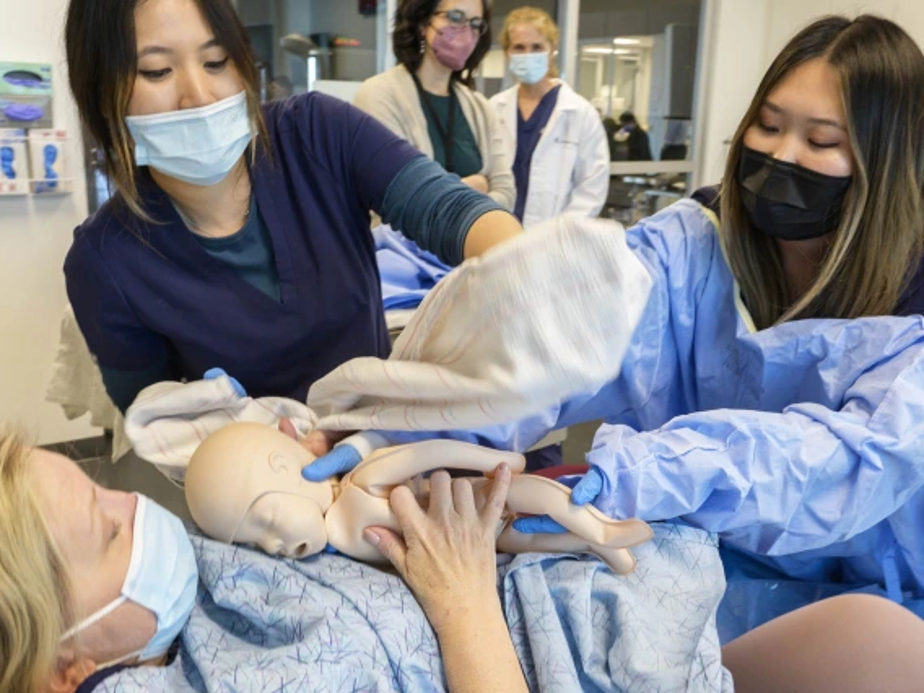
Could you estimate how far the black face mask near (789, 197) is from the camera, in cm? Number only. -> 153.8
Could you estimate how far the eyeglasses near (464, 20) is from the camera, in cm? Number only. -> 257.7
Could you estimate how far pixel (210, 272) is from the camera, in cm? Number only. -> 159.8
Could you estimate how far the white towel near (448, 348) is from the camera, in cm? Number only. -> 134.3
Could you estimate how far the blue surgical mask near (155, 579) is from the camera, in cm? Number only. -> 125.9
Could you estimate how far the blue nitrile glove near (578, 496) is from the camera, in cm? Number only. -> 133.9
